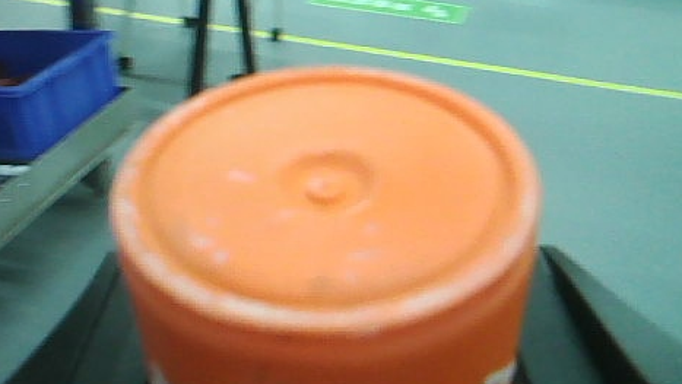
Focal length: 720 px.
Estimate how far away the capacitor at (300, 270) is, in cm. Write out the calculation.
Physical span: about 4.2 cm
Edge pixels: (123, 270), (532, 270)
Apparent span = 532 - 123 = 409 px
Depth = focal length * physical span / apparent span = 720 * 4.2 / 409 = 7.4 cm
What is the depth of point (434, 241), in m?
0.07
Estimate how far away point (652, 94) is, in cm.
258.2
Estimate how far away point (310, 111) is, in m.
0.09
